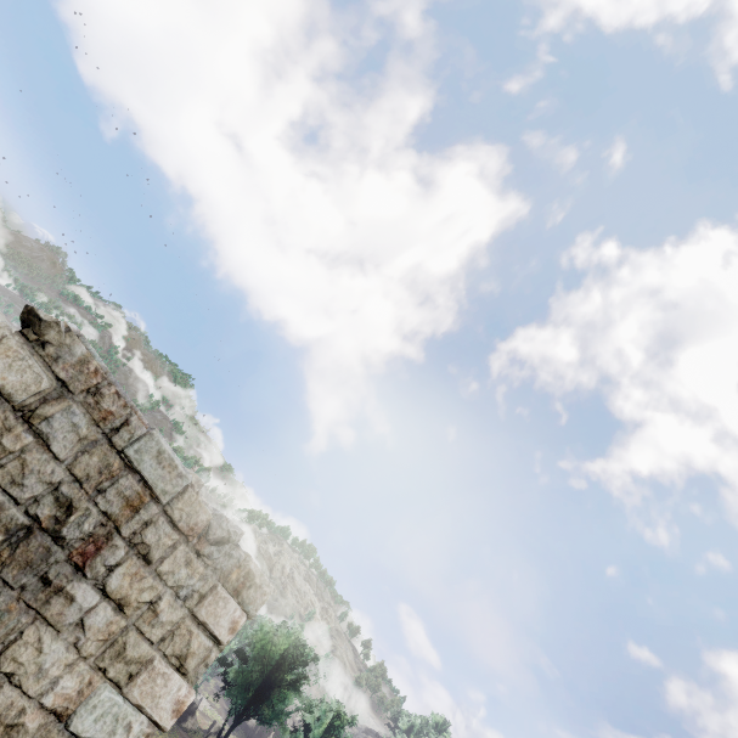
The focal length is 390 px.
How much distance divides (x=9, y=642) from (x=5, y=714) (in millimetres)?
581

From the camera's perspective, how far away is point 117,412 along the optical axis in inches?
155

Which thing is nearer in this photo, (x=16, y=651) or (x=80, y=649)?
(x=16, y=651)

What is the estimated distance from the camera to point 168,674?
405 cm

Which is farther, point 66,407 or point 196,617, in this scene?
point 196,617

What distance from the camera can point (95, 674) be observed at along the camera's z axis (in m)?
3.65

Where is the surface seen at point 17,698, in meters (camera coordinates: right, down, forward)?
(-3.04, 2.85, 3.25)

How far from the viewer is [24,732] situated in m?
3.26

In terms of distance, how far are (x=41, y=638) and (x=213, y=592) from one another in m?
1.55

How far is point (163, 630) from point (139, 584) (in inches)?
24.3

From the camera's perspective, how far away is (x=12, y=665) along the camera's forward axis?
3241mm

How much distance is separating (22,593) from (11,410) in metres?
1.61

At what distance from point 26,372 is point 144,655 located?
3.09 meters

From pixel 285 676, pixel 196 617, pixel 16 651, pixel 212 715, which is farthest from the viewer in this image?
pixel 212 715

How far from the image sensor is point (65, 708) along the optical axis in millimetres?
3468

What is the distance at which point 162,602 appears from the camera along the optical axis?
162 inches

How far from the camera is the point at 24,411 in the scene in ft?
11.2

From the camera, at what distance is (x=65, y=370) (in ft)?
12.0

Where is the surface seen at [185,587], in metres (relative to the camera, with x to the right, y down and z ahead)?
(-2.08, 2.47, 4.30)

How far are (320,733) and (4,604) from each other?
52007 mm

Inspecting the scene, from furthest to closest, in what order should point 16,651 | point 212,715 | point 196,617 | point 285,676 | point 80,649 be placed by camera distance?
point 212,715 > point 285,676 > point 196,617 > point 80,649 > point 16,651

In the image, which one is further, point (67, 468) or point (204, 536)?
point (204, 536)

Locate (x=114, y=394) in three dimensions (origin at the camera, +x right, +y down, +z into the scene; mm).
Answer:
(-2624, 271, 3939)
